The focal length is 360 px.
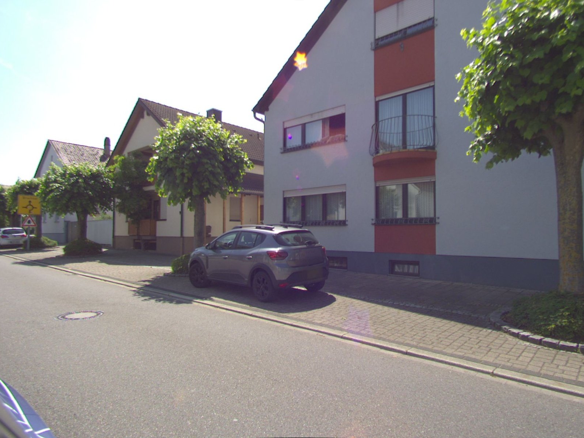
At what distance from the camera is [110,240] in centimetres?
2553

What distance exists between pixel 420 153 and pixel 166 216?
14668 mm

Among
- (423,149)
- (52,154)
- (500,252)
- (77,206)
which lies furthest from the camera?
(52,154)

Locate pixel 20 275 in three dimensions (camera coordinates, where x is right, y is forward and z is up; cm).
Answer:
(-985, 1352, -198)

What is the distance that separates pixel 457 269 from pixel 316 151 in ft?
20.0

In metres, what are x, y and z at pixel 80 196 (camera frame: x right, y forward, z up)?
(-10.69, 18.77, 1.11)

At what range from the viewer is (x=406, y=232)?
1059cm

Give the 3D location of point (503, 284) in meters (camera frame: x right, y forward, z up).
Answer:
(5.24, 8.85, -1.56)

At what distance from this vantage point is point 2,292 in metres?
9.23

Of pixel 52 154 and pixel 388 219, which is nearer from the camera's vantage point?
pixel 388 219

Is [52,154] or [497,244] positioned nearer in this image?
[497,244]

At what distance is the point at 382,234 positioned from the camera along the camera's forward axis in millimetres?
11116

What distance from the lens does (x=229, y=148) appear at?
42.5 ft

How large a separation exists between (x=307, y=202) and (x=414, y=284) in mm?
5173

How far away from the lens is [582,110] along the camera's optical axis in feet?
14.9

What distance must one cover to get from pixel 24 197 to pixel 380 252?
81.0ft

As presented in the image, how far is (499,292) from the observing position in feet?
28.8

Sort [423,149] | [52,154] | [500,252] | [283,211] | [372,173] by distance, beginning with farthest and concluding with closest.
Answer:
[52,154] > [283,211] > [372,173] > [423,149] > [500,252]

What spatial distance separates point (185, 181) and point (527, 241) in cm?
934

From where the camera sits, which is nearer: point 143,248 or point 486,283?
point 486,283

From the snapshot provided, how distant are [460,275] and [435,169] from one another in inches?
114

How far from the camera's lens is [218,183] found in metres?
12.1

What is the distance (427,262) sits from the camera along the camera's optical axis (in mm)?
10150
